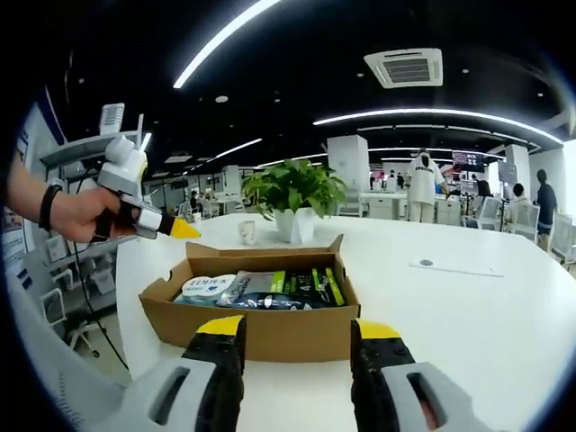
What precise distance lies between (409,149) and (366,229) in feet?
19.471

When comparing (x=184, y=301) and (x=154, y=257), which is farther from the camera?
(x=154, y=257)

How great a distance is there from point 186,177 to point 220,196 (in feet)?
5.339

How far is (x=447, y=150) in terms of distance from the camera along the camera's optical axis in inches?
169.92

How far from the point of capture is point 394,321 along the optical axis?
24.5 centimetres

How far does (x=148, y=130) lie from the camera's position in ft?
8.314

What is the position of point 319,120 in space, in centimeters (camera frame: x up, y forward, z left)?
(262.5, 386.9, -49.4)

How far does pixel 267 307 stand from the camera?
21.3cm

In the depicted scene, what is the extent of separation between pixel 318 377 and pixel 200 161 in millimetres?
6626

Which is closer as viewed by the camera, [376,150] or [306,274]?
[306,274]

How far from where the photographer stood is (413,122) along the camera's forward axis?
370.7 cm

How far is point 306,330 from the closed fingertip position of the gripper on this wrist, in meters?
0.069

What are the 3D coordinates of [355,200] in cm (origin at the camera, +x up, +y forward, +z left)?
(57.0, 322.6, -100.9)

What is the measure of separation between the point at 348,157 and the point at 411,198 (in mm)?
3368

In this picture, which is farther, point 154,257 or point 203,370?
point 154,257

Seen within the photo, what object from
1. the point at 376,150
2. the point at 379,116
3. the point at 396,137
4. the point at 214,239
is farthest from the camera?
the point at 376,150

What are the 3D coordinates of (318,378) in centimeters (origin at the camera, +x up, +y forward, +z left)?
(-16.5, 16.9, -2.3)

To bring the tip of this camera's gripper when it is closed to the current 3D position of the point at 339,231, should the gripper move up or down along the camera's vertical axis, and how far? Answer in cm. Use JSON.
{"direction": "up", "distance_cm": 5.9}

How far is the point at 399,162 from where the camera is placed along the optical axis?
209.54 inches

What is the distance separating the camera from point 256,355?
194 millimetres

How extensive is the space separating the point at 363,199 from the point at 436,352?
10.613 feet

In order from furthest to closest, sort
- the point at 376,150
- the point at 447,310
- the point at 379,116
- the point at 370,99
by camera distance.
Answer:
the point at 376,150 > the point at 379,116 > the point at 370,99 > the point at 447,310

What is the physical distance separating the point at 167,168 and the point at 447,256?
673.7cm

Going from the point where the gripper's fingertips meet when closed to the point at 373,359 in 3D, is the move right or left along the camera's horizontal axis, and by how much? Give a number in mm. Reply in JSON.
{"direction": "right", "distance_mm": 21}

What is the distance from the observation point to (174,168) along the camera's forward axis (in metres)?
4.988

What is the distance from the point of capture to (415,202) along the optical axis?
2309mm

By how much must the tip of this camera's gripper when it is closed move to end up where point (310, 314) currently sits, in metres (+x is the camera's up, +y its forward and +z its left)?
(-0.024, 0.045, -0.001)
